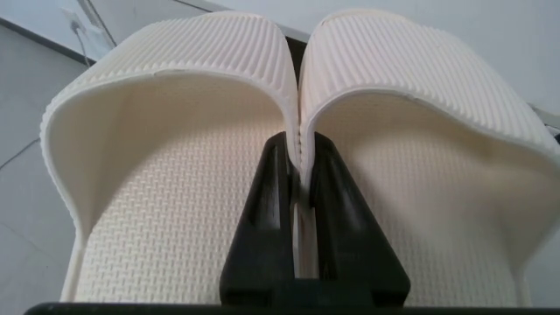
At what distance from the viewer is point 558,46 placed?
0.992 feet

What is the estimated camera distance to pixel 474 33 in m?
0.330

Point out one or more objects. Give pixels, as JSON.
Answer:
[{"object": "white slippers", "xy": [175, 183]}]

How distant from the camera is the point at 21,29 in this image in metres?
0.869

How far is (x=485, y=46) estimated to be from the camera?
335 mm

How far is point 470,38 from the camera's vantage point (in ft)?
1.100

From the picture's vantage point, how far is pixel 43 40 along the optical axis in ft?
2.770

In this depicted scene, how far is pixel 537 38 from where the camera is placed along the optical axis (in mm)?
306

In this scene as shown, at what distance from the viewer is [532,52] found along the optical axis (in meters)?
0.316
